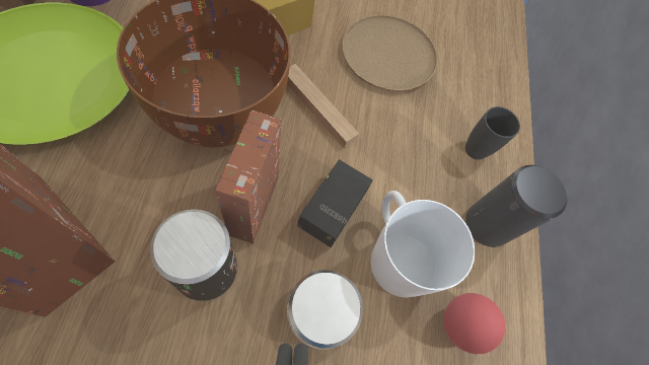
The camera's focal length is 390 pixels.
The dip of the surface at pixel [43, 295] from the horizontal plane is 90 degrees.
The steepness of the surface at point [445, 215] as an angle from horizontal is 87 degrees.
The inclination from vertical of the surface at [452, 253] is 5 degrees.
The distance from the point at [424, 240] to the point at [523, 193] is 0.137 m.
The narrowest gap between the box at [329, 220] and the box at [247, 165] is 0.045 m.
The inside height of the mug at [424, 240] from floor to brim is 0.095 m.
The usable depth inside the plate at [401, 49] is 0.009 m.
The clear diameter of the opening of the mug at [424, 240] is 0.097 m.
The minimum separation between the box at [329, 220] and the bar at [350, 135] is 0.042 m.
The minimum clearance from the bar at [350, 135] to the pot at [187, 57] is 0.010 m.
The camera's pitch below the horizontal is 64 degrees.
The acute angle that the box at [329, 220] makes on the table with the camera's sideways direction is 58 degrees.
